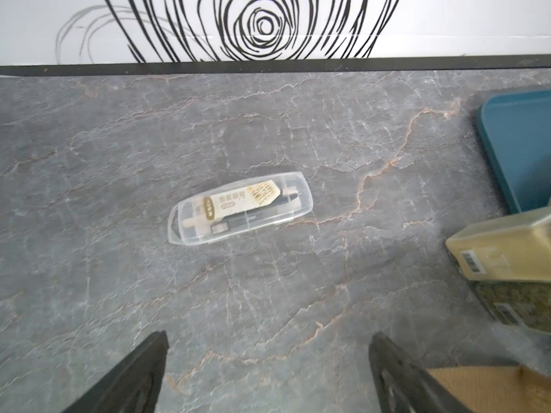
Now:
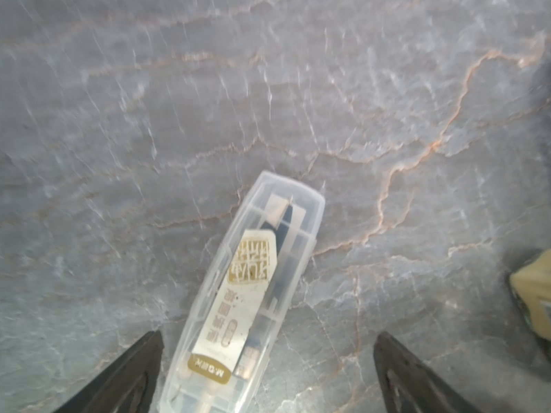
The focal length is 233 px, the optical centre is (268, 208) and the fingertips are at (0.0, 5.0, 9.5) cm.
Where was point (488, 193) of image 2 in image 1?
[428, 190]
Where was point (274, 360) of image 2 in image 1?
[294, 283]
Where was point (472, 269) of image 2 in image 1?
[420, 236]
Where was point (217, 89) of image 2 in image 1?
[262, 131]
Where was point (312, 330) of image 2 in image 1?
[317, 267]
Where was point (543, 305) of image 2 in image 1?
[461, 254]
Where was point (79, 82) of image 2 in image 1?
[189, 129]
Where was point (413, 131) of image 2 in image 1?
[377, 154]
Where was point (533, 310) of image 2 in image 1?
[459, 260]
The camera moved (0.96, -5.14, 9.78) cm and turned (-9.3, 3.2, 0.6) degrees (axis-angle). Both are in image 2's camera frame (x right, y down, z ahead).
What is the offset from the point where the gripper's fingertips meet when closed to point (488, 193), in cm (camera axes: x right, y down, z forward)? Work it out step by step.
In image 1: (428, 190)
Lens distortion: small
Without the rotation = (428, 190) rotated by (9.3, -3.2, -0.6) degrees = (413, 151)
Parallax in x = 413 - 488 = -75 px
Pixels from centre = 413 - 268 = 145 px
Depth = (focal length * move right - pixels from centre * move ahead) / parallax = (233 * 0.96 - 145 * 9.78) / (-75) = (223.68 - 1418.1) / (-75) = -1194.42 / (-75) = 15.9 cm
Right of the camera = (x - centre x) * depth / focal length = (488 - 268) * 15.9 / 233 = 15.0 cm
Down from the camera = (y - centre y) * depth / focal length = (193 - 208) * 15.9 / 233 = -1.0 cm
From the fingertips = (right, down, depth) - fingertips = (15.0, -1.0, 15.9) - (0.0, 5.0, 9.5) = (15.0, -6.0, 6.4) cm
Between the fingers? no
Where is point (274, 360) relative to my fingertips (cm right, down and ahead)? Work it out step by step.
In image 1: (294, 283)
Lens distortion: small
Without the rotation = (294, 283) rotated by (9.3, -3.2, -0.6) degrees = (281, 243)
Parallax in y = 243 - 360 = -117 px
Pixels from centre = 243 - 208 = 35 px
Depth = (focal length * move down - pixels from centre * move ahead) / parallax = (233 * (-5.14) - 35 * 9.78) / (-117) = (-1197.62 - 342.3) / (-117) = -1539.92 / (-117) = 13.2 cm
Right of the camera ~ 0.4 cm
Down from the camera ~ 8.1 cm
From the fingertips = (right, down, depth) - fingertips = (0.4, 8.1, 13.2) - (0.0, 5.0, 9.5) = (0.4, 3.1, 3.7) cm
Between the fingers? no
